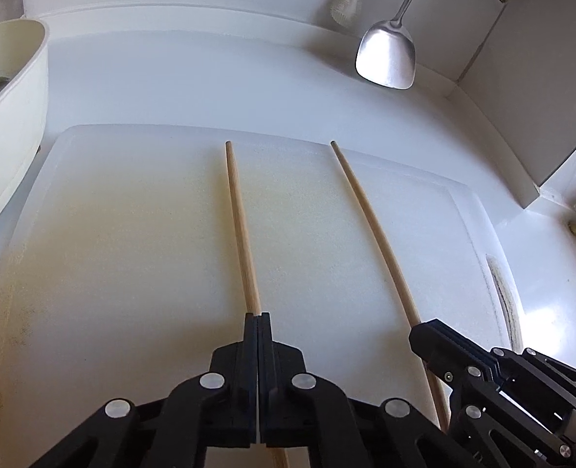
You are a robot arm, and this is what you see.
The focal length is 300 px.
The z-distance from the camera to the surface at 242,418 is 6.4cm.
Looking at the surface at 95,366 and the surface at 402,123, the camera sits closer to the surface at 95,366.
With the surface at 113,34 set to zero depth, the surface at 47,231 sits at -16.0cm.
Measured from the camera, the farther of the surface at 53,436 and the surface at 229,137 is the surface at 229,137.
